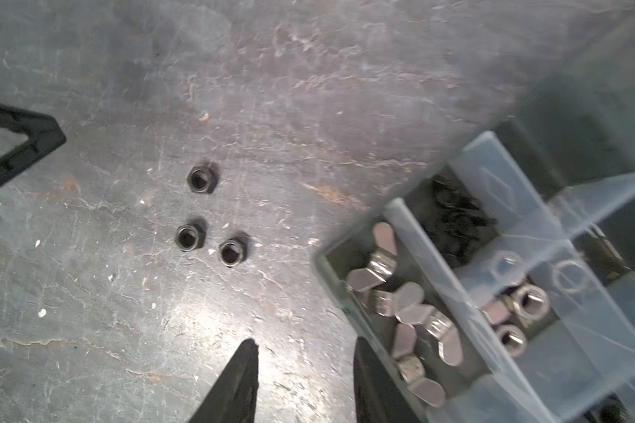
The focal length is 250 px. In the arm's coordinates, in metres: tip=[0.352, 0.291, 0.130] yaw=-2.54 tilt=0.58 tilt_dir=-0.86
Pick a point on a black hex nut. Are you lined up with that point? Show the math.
Black hex nut: pixel (233, 250)
Spot straight below the gripper: (316, 299)
Gap right in the picture ≈ -0.071 m
Gap up in the picture ≈ 0.036 m
Picture right, in the arm's axes = (cos(yaw), sin(yaw)) = (cos(-2.54), sin(-2.54)) = (-0.824, -0.566)
Picture up, in the arm's axes = (-sin(yaw), cos(yaw)) = (0.566, -0.824)
Move = gap right × picture right + gap up × picture up = -0.071 × (-0.824, -0.566) + 0.036 × (0.566, -0.824) = (0.079, 0.011) m
Target = tip + move = (0.352, 0.291) + (0.079, 0.011) = (0.431, 0.302) m
Length of the move = √(0.079² + 0.011²) = 0.080 m
Lined up (within 0.02 m)? 0.080 ≥ 0.02, so no
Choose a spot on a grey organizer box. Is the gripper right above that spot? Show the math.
Grey organizer box: pixel (588, 357)
Spot straight below the gripper: (316, 299)
Gap right in the picture ≈ 0.171 m
Gap up in the picture ≈ -0.023 m
Picture right, in the arm's axes = (cos(yaw), sin(yaw)) = (cos(-2.54), sin(-2.54)) = (-0.824, -0.566)
Picture up, in the arm's axes = (-sin(yaw), cos(yaw)) = (0.566, -0.824)
Move = gap right × picture right + gap up × picture up = 0.171 × (-0.824, -0.566) + (-0.023) × (0.566, -0.824) = (-0.154, -0.078) m
Target = tip + move = (0.352, 0.291) + (-0.154, -0.078) = (0.198, 0.213) m
Length of the move = √((-0.154)² + (-0.078)²) = 0.173 m
Lined up (within 0.02 m)? 0.173 ≥ 0.02, so no
